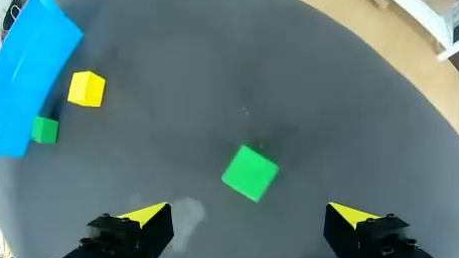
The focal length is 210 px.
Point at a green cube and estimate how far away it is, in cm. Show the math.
Pixel: (251, 173)
Edges: (232, 162), (269, 186)
Size in the image = sqrt((269 - 232)^2 + (186 - 162)^2) = 44 px
Real size ≈ 3.0 cm
Distance from the camera = focal length * real size / size in the image = 210 * 3.0 / 44 = 14.3 cm
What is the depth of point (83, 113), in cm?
18.1
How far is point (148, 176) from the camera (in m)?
0.171
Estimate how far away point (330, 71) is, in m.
0.179
